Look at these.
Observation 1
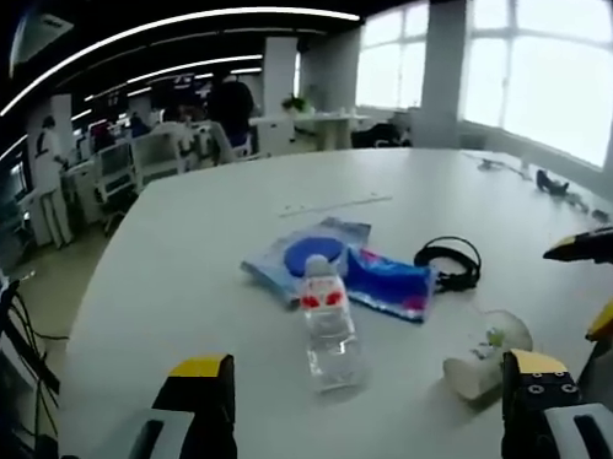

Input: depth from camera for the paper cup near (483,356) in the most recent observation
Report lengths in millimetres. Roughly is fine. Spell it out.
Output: one hundred seventy-one millimetres
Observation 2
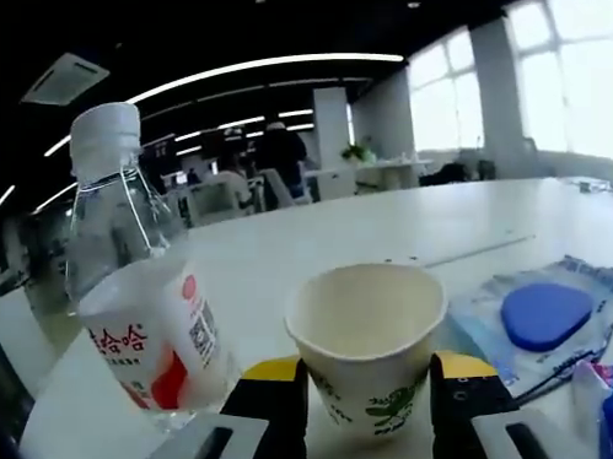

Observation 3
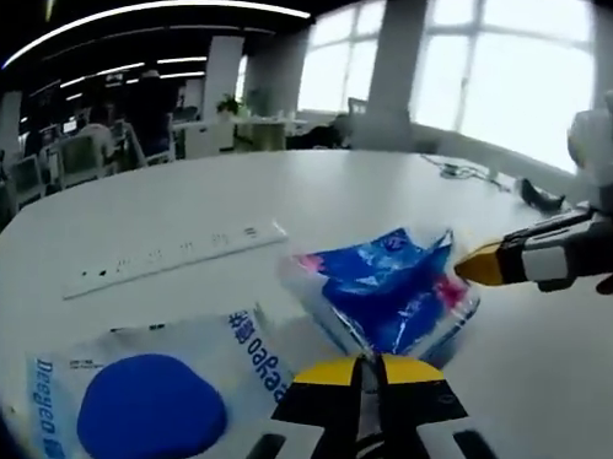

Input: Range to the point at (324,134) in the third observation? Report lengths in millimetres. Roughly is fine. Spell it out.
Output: two thousand three hundred fifty-six millimetres
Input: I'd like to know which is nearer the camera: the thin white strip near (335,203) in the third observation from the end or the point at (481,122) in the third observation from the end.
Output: the thin white strip near (335,203) in the third observation from the end
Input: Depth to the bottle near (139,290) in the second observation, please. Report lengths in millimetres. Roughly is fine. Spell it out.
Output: seventy millimetres
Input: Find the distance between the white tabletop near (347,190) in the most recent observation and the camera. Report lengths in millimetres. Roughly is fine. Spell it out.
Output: five hundred five millimetres
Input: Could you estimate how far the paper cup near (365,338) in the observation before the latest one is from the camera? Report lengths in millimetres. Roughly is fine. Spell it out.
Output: one hundred twenty-five millimetres
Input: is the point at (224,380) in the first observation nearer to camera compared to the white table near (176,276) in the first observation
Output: yes
